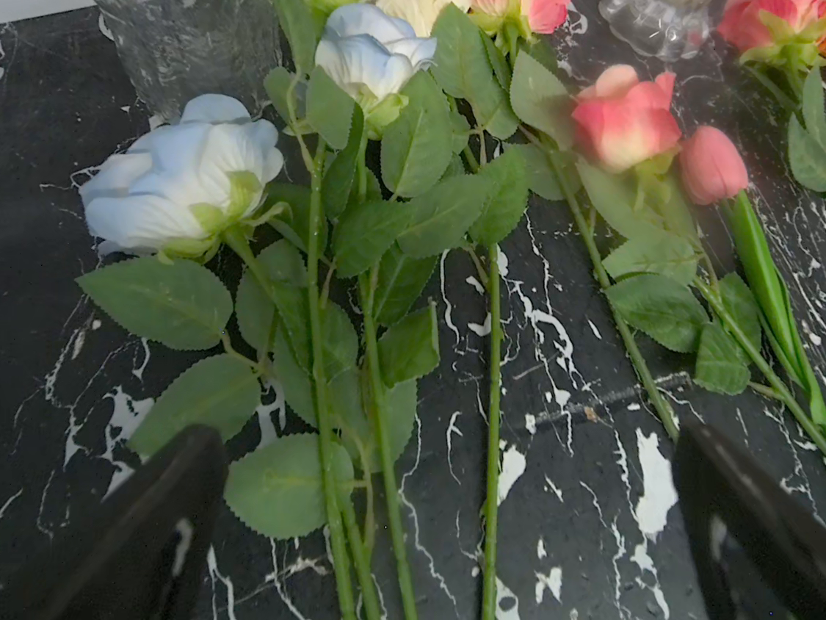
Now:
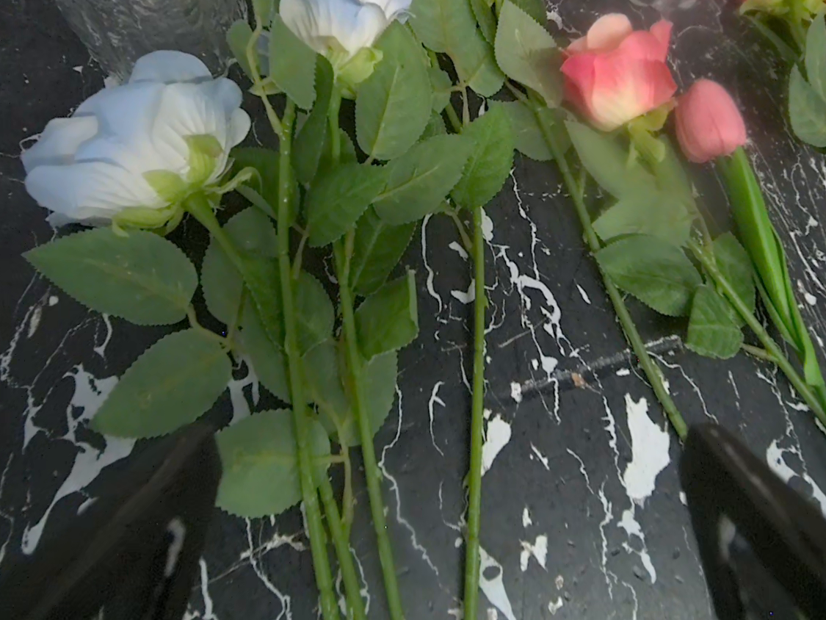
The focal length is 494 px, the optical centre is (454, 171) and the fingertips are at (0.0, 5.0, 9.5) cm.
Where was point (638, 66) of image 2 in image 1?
[644, 113]
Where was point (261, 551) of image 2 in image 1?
[285, 574]
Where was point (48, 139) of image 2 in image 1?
[105, 173]
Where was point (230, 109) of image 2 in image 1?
[267, 148]
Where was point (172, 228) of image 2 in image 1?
[210, 258]
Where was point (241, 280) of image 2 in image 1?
[273, 308]
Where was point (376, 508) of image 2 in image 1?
[396, 535]
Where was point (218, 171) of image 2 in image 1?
[253, 205]
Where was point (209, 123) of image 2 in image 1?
[248, 160]
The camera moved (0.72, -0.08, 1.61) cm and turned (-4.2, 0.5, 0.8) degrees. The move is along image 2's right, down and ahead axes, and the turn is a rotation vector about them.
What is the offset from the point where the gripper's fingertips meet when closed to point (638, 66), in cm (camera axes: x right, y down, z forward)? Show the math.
In image 1: (644, 113)
Lens distortion: small
Without the rotation = (644, 113) rotated by (4.2, -0.5, -0.8) degrees = (640, 74)
Shift in y = 74 - 66 = 8 px, too small to triangulate
Depth by eye ~ 25.1 cm
Right of the camera ~ 9.4 cm
Down from the camera ~ -5.0 cm
Offset = (right, down, depth) - fingertips = (9.4, -5.0, 25.1) - (0.0, 5.0, 9.5) = (9.4, -10.0, 15.6) cm
Between the fingers? no
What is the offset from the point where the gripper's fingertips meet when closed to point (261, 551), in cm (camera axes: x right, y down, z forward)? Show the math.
In image 1: (285, 574)
Lens distortion: small
Without the rotation = (285, 574) rotated by (4.2, -0.5, -0.8) degrees = (295, 520)
Shift in x = 295 - 261 = 34 px
Pixels from centre = 295 - 454 = -159 px
Depth = (focal length * move right - pixels from centre * move ahead) / shift = (494 * 0.72 - (-159) * 1.61) / 34 = (355.68 - (-255.99)) / 34 = 611.67 / 34 = 18.0 cm
Right of the camera ~ -7.0 cm
Down from the camera ~ 13.0 cm
Offset = (right, down, depth) - fingertips = (-7.0, 13.0, 18.0) - (0.0, 5.0, 9.5) = (-7.0, 8.0, 8.5) cm
Between the fingers? no
